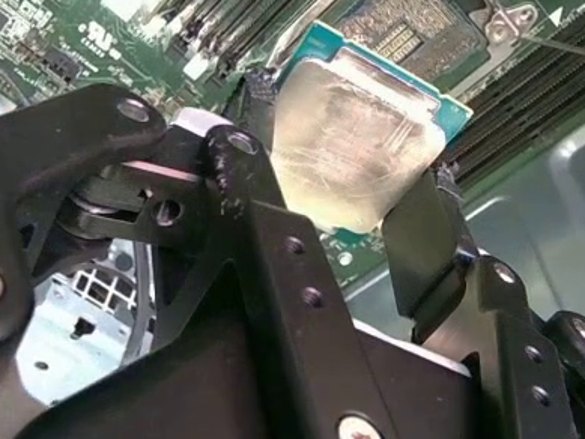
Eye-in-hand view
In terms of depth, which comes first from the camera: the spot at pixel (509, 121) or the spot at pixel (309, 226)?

spot at pixel (309, 226)

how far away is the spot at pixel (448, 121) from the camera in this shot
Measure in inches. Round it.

6

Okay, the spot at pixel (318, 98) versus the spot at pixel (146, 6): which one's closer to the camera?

spot at pixel (318, 98)

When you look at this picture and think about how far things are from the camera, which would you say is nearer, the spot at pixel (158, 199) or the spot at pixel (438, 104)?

spot at pixel (158, 199)

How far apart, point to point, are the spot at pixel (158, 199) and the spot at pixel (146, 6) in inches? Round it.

7

